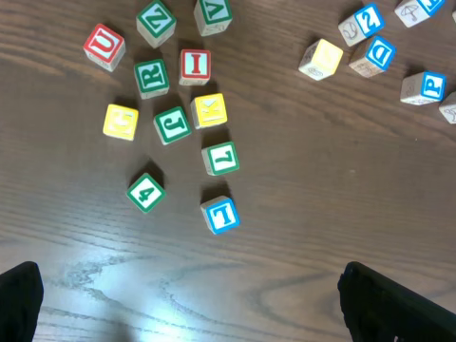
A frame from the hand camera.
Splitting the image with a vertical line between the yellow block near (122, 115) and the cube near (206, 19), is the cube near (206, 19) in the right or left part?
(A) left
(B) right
(B)
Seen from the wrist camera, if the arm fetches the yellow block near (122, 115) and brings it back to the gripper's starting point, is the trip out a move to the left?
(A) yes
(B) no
(A)
